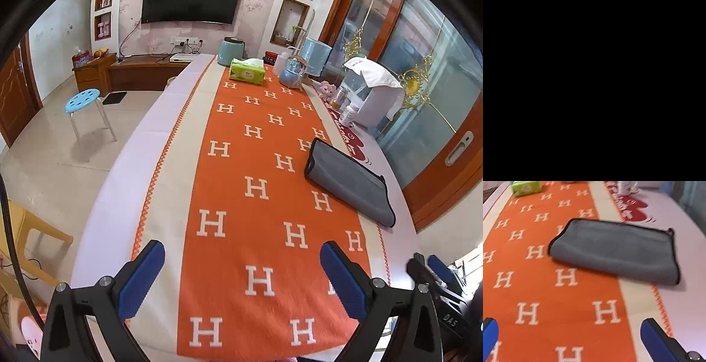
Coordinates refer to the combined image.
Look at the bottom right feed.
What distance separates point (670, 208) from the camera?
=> 56.6 centimeters
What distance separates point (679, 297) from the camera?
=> 32.1 centimeters
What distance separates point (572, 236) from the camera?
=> 42.9 centimeters
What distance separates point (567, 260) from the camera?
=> 37.4 centimeters
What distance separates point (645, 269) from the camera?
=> 34.3 centimeters
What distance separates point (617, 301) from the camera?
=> 32.0 centimeters
